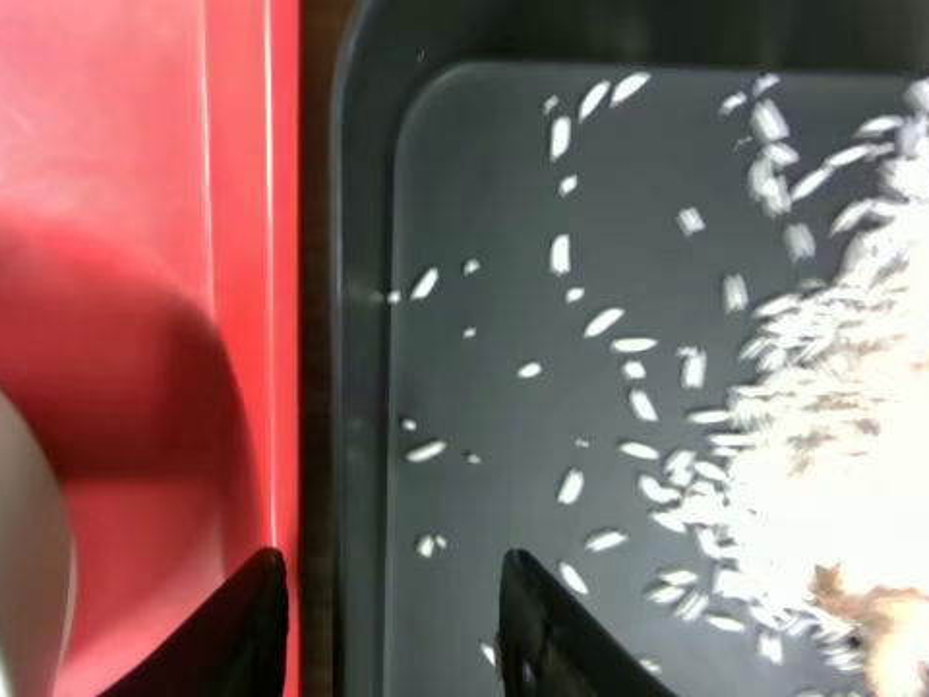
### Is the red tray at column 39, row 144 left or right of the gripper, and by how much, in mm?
left: 54

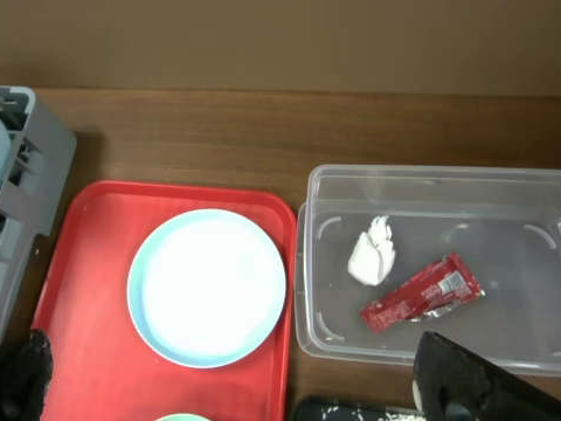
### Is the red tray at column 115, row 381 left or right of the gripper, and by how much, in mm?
left: 134

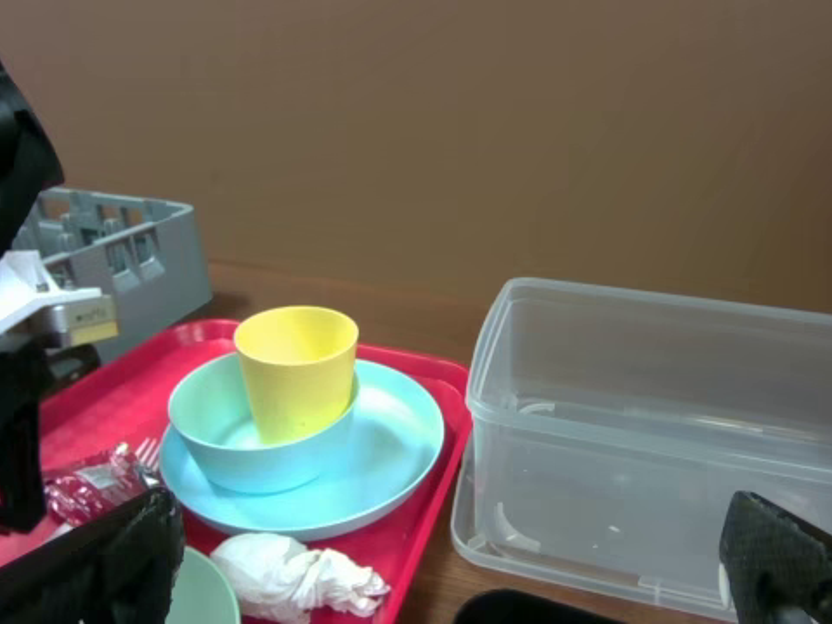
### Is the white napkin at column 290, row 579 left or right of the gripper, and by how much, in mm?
left: 77

